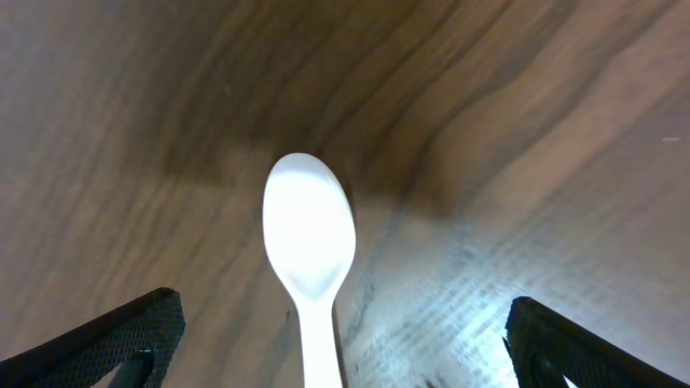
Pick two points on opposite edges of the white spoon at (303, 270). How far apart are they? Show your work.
Real size ≈ 2.8 cm
Edges: (274, 270), (348, 270)
Apparent size = 348 - 274 = 74 px
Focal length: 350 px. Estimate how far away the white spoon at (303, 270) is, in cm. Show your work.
Distance = focal length · real size / apparent size = 350 · 2.8 / 74 = 13.2 cm
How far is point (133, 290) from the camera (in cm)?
15.0
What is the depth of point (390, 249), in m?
0.13
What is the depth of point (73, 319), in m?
0.16
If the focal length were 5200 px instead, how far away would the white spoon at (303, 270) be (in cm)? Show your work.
Distance = focal length · real size / apparent size = 5200 · 2.8 / 74 = 196.8 cm
